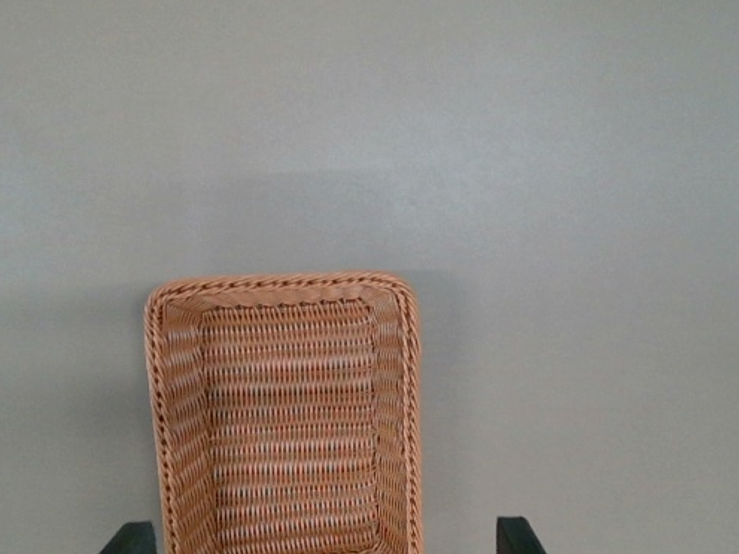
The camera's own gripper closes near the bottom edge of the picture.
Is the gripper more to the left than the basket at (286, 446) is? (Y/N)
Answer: N.
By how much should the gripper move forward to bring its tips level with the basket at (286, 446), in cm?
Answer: 41.4
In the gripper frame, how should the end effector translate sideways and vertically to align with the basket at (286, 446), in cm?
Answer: left 6.6 / down 11.8
